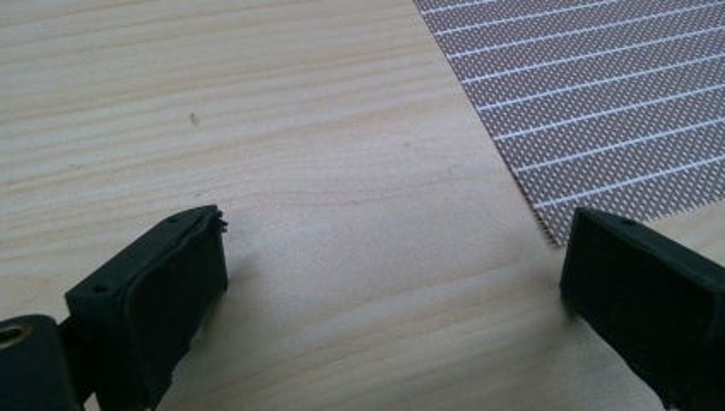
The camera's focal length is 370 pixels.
| more remote of the point at x=474, y=115 and the point at x=219, y=382 | point at x=474, y=115 |
| distance from camera to the point at x=590, y=278 (cm) | 8 |
| depth to the point at x=277, y=53 (cm) | 14 |
